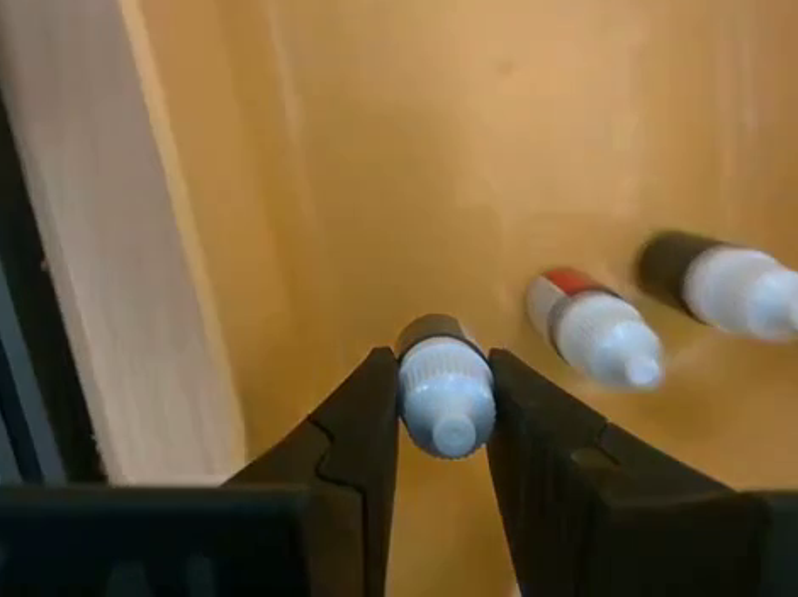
How wide does the hand have to open to take the white-topped bottle located at (x=603, y=340) in millimeters? Number only.
=> 18
Please report the distance between the lens and the white-topped bottle located at (x=603, y=340). Measure in millimeters. Number only.
=> 115
